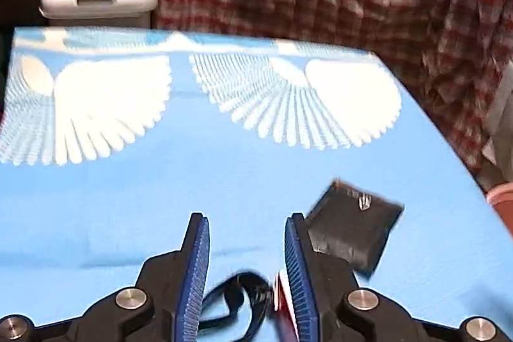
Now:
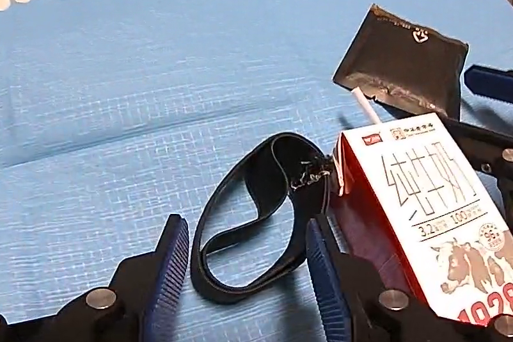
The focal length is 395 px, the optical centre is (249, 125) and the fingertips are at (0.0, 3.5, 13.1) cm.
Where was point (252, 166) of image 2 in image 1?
[228, 286]
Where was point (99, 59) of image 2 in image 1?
[142, 209]
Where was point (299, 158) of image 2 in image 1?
[255, 285]
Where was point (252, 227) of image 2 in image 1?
[226, 319]
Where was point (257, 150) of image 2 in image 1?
[230, 278]
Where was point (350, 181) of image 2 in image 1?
[281, 301]
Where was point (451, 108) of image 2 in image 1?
[372, 257]
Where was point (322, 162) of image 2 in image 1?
[267, 289]
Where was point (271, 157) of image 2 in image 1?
[237, 283]
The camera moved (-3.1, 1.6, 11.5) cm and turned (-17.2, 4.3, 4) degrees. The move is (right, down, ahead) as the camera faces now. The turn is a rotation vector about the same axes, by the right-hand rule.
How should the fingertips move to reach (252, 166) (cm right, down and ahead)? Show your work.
In image 1: (228, 286)
Lens distortion: small
Corrected for the turn = (228, 286) rotated by (17.2, -4.3, -4) degrees = (207, 162)
Disparity in x = 207 - 252 = -45 px
Pixels from centre = 207 - 249 = -42 px
Depth = (focal length * move right - pixels from centre * move ahead) / disparity = (395 * (-3.1) - (-42) * 11.5) / (-45) = (-1224.5 - (-483)) / (-45) = -741.5 / (-45) = 16.5 cm
Right of the camera = (x - centre x) * depth / focal length = (252 - 249) * 16.5 / 395 = 0.1 cm
Down from the camera = (y - centre y) * depth / focal length = (166 - 125) * 16.5 / 395 = 1.7 cm
From the fingertips = (right, down, depth) - fingertips = (0.1, 1.7, 16.5) - (0.0, 3.5, 13.1) = (0.1, -1.8, 3.4) cm
Would the fingertips close on that exact spot? no
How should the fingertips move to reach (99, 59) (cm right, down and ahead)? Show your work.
In image 1: (142, 209)
Lens distortion: too large to triangulate
Estimated depth ≈ 18.4 cm
Right of the camera ≈ -7.4 cm
Down from the camera ≈ -3.3 cm
From the fingertips = (right, down, depth) - fingertips = (-7.4, -3.3, 18.4) - (0.0, 3.5, 13.1) = (-7.4, -6.8, 5.3) cm
Would the fingertips close on that exact spot? no
